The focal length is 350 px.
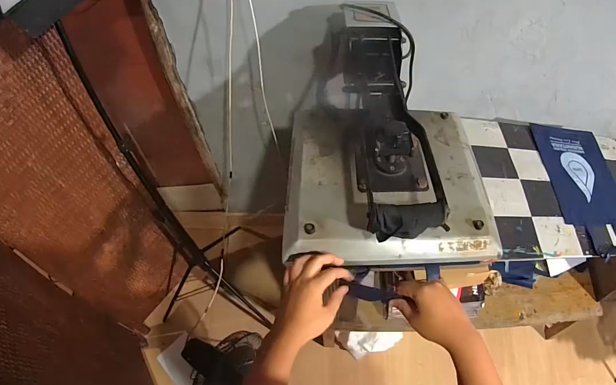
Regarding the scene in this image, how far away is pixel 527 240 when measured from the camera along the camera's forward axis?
2.497ft

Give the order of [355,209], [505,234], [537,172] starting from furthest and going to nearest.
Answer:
[537,172], [505,234], [355,209]

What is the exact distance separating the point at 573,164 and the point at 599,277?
0.606 meters

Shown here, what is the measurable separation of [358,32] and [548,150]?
0.730 metres

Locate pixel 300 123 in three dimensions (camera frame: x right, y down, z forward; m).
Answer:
(-0.017, -0.152, 0.764)

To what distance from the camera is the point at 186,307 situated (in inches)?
61.55

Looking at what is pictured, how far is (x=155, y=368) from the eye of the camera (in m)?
1.350

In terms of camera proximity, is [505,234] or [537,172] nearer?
[505,234]

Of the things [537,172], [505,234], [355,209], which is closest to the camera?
[355,209]

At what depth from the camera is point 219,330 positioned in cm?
143.3

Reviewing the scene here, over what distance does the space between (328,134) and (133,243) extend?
905mm

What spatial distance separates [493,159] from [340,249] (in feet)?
2.106

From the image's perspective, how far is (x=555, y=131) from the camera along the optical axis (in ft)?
3.362

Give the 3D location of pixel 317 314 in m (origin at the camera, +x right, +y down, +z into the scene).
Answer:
(0.012, 0.168, 0.466)

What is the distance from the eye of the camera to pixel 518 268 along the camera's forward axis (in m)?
1.192

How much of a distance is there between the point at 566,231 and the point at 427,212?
60.1 centimetres

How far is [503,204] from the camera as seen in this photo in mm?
829

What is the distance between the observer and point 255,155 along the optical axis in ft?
4.714

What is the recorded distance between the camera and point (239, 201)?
1.716 meters

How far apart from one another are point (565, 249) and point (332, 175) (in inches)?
25.48

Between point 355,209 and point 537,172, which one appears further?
point 537,172

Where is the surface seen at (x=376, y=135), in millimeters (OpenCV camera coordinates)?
(126, -108, 644)
